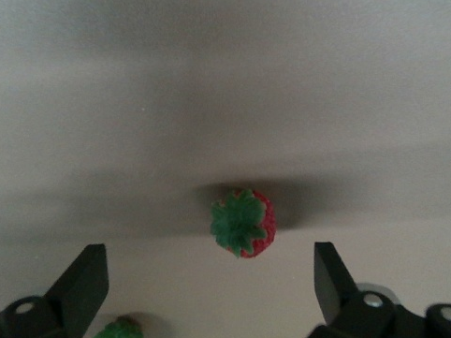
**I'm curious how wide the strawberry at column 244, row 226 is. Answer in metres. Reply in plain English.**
The real width of the strawberry at column 244, row 226 is roughly 0.032 meters.

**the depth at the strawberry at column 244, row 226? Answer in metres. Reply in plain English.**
In camera coordinates, the strawberry at column 244, row 226 has a depth of 0.174 meters.

